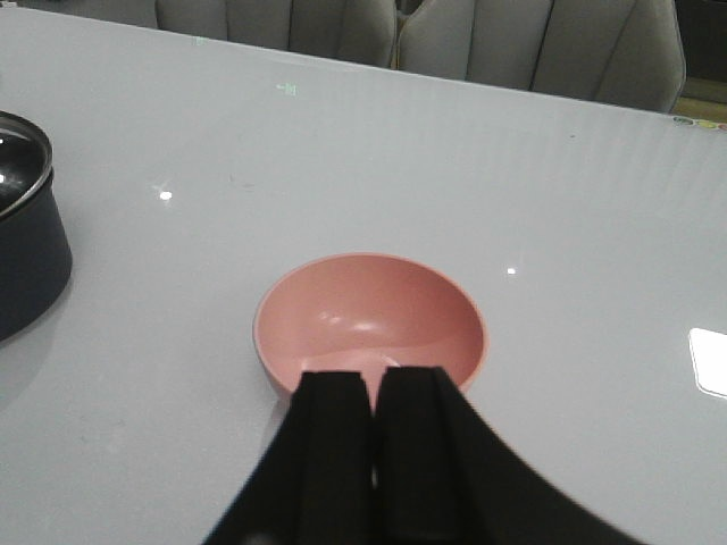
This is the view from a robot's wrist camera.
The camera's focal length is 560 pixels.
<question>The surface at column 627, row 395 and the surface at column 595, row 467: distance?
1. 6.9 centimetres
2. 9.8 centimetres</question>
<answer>1</answer>
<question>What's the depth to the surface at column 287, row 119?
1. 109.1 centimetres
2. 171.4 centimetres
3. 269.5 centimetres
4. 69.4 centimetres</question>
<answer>4</answer>
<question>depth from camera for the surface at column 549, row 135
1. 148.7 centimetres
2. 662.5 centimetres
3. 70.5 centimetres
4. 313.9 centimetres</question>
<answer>3</answer>
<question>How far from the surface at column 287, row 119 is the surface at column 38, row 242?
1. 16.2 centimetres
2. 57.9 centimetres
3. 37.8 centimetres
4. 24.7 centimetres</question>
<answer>3</answer>
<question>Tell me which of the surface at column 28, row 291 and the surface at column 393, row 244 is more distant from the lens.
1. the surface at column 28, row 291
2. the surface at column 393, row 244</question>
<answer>2</answer>
